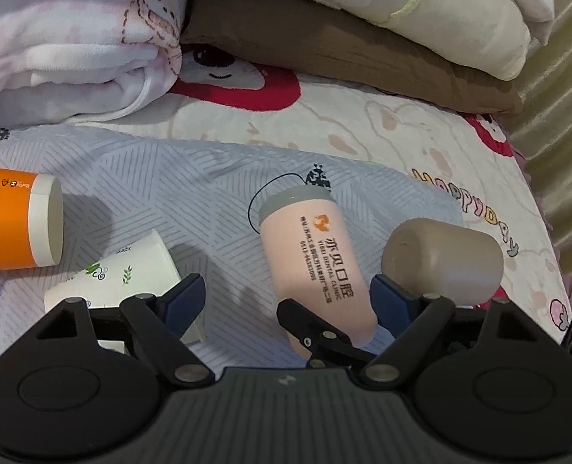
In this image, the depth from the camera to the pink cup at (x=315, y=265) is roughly 0.20 m.
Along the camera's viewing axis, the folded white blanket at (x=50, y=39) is 0.16 m out.
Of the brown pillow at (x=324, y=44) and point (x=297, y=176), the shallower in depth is point (x=297, y=176).
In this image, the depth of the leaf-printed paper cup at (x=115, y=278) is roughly 0.15 m.
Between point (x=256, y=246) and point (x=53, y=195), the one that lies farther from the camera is point (x=256, y=246).
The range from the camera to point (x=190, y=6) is 0.28 m.
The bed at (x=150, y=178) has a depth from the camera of 0.24 m.
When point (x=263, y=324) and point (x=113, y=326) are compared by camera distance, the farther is point (x=263, y=324).
